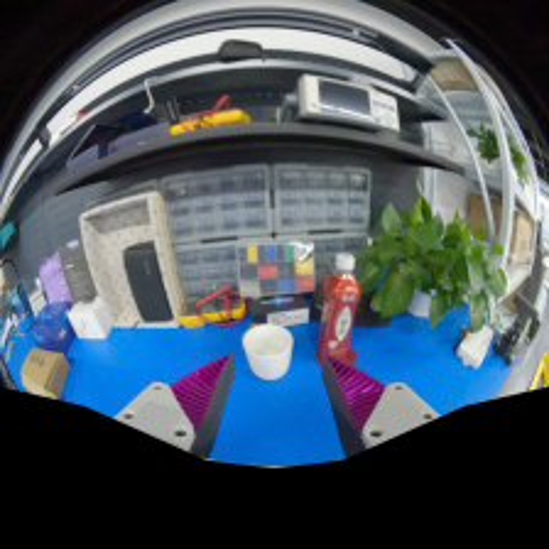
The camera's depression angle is 25 deg.
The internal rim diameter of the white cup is 7.9 cm.
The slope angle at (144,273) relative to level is 88 deg.
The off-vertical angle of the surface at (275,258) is 16 deg.
